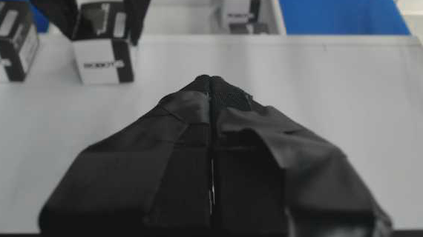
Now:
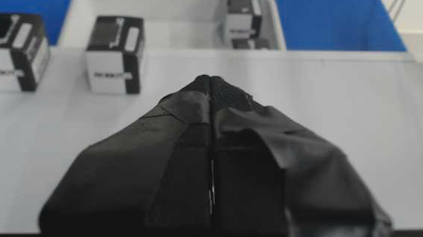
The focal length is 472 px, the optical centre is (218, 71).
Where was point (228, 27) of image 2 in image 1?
[226, 11]
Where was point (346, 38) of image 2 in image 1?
[348, 21]
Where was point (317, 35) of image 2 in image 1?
[318, 18]
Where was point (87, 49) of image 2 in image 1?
[74, 39]
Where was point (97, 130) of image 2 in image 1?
[89, 122]
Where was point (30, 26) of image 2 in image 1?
[16, 13]
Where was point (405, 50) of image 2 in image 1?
[409, 33]
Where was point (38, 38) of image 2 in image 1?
[25, 26]
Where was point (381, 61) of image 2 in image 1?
[386, 45]
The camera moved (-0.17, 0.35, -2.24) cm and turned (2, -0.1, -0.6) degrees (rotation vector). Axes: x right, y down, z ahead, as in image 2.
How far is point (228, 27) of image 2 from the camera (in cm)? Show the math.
Same point in image 1: (226, 11)
Lens distortion: small
With the camera's turn undone = (226, 11) rotated by (-2, 0.1, 0.6) degrees = (227, 28)
Disparity in x = 227 - 228 = -1 px, too small to triangulate
Estimated depth: about 65.7 cm
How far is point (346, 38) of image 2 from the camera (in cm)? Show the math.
Same point in image 1: (348, 21)
Lens distortion: small
With the camera's turn undone = (348, 21) rotated by (-2, 0.1, 0.6) degrees = (349, 39)
Disparity in x = 349 - 346 = 3 px, too small to triangulate
Estimated depth: about 70.0 cm
